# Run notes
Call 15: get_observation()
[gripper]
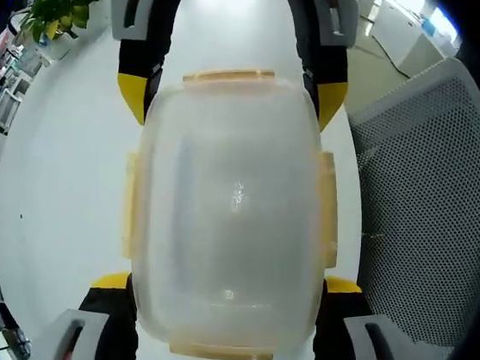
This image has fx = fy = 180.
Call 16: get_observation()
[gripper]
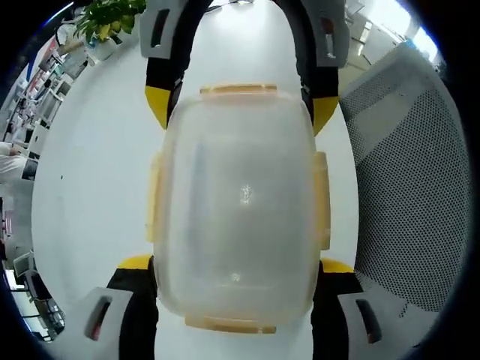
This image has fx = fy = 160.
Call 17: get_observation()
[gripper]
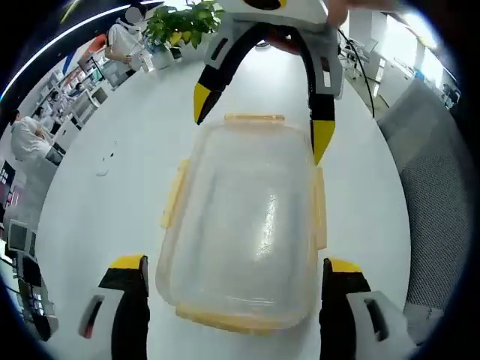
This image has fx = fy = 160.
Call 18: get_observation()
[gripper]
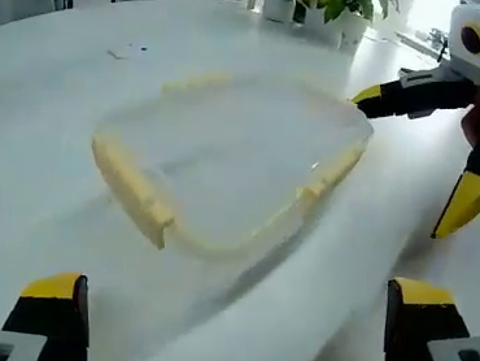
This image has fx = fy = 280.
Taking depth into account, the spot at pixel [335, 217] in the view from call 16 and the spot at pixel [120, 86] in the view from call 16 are 18.7 inches apart.
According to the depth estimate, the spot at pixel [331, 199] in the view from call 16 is 6.1 inches from the camera.
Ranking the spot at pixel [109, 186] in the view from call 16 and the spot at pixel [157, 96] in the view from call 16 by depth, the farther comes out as the spot at pixel [109, 186] in the view from call 16.
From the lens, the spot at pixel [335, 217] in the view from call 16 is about 5.9 inches away.
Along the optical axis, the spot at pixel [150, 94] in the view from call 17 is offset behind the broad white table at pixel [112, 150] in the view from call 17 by 4.6 inches.
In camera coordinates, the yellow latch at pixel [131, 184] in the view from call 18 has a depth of 4.2 inches.
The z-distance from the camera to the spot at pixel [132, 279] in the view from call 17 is 2.4 inches.
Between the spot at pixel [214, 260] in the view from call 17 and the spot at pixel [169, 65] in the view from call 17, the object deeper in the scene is the spot at pixel [169, 65] in the view from call 17.
